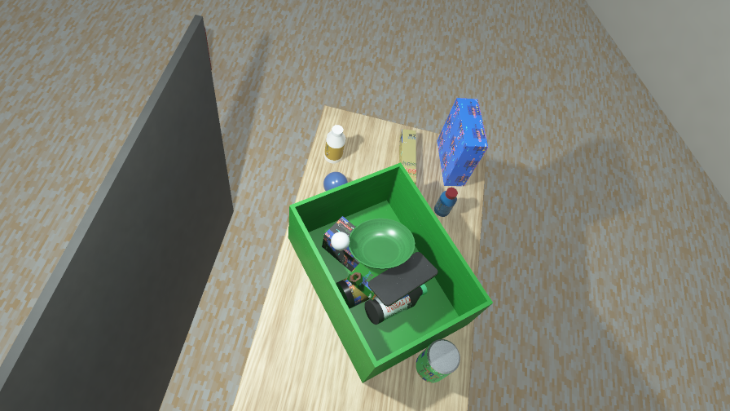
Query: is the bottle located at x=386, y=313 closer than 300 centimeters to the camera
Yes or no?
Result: Yes
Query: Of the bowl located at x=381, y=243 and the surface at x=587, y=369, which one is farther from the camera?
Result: surface at x=587, y=369
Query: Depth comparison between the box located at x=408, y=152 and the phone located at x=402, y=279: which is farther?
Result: box
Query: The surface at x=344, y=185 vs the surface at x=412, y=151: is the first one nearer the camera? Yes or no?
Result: Yes
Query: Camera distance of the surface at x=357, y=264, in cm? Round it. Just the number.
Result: 119
